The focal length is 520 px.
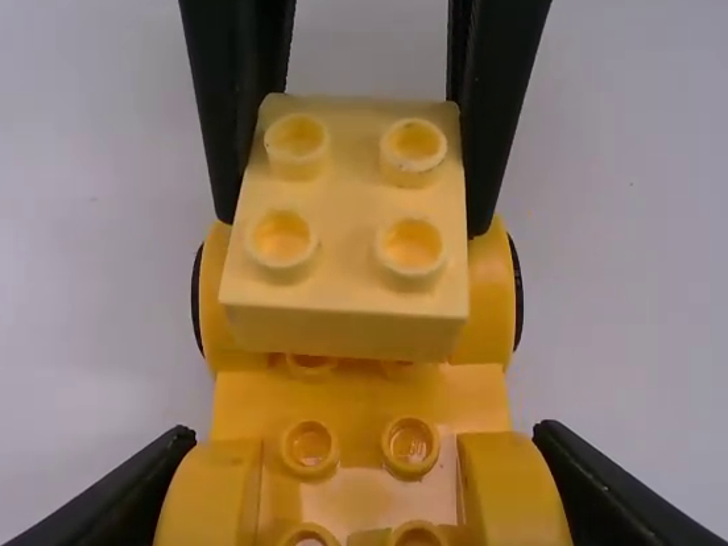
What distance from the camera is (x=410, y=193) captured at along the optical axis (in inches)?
2.86

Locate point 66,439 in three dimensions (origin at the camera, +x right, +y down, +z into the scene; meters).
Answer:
(-0.062, 0.035, 0.106)

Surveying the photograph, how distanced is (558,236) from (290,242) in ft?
0.282

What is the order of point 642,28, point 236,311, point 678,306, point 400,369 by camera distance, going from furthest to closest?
1. point 642,28
2. point 678,306
3. point 400,369
4. point 236,311

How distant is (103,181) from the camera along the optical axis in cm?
14.4

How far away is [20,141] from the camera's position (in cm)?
15.3

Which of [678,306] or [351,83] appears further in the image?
[351,83]

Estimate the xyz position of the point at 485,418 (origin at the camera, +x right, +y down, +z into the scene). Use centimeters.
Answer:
(2.0, 2.4, 8.6)

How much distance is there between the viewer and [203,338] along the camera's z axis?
0.289ft

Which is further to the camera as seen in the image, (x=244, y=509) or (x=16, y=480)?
(x=16, y=480)

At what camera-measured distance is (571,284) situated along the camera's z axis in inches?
4.87

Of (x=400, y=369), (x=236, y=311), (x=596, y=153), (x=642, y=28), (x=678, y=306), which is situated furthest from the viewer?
(x=642, y=28)

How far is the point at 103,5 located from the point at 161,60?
45 mm

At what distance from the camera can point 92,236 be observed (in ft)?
0.439

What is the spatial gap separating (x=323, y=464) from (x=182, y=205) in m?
0.088

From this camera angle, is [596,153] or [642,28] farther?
[642,28]

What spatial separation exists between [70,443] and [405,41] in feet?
0.505

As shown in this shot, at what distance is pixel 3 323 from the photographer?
12.1 cm

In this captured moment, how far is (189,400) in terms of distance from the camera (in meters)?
0.110

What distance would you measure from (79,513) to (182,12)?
0.064 m

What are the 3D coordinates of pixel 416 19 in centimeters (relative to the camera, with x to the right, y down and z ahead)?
(1.9, -9.1, 18.2)

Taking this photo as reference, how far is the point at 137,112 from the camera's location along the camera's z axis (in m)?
0.159

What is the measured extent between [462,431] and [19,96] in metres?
0.172
